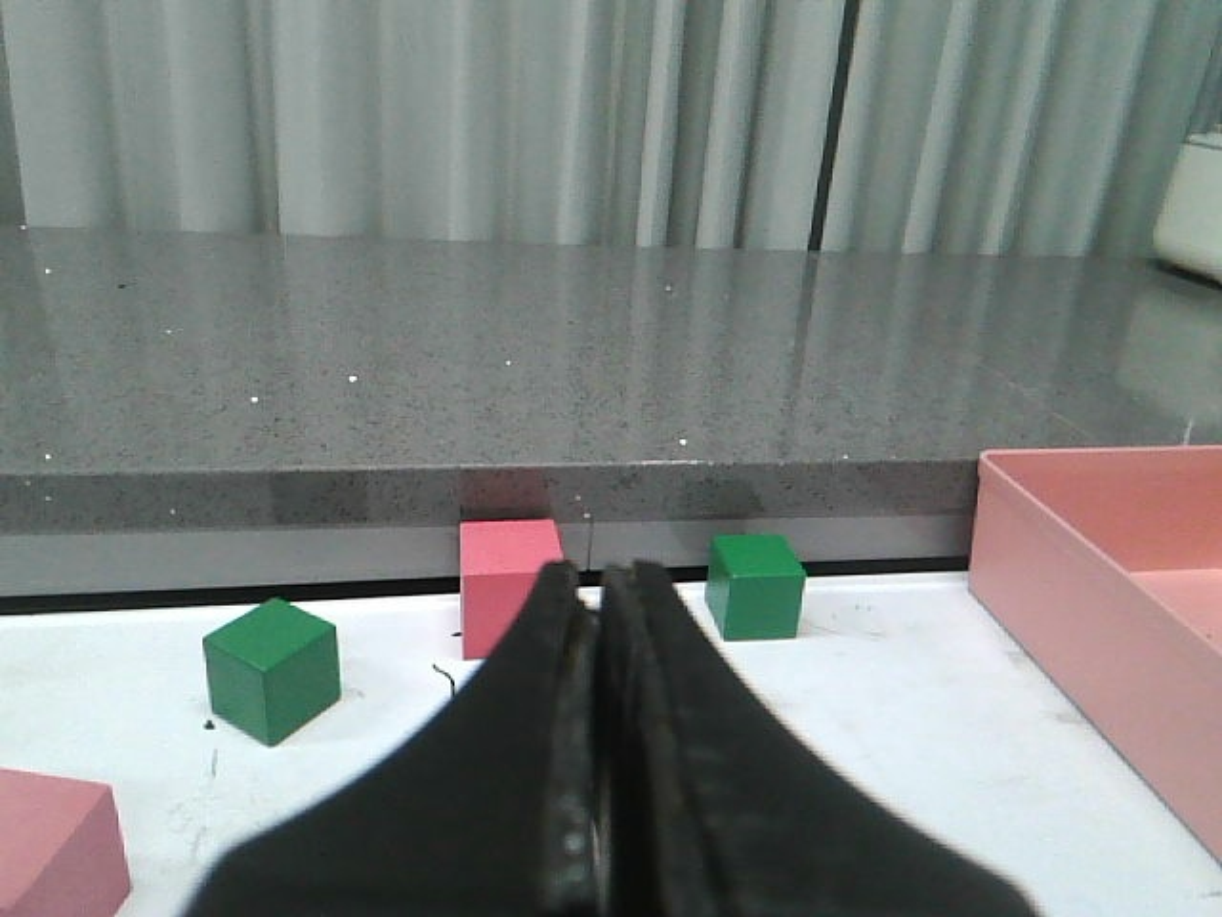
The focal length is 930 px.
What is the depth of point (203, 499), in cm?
56.0
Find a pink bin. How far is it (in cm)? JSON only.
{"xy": [1127, 625], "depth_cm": 49.5}
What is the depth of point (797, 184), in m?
1.170
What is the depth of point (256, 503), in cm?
56.7
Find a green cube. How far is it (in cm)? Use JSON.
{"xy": [273, 660], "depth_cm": 46.9}
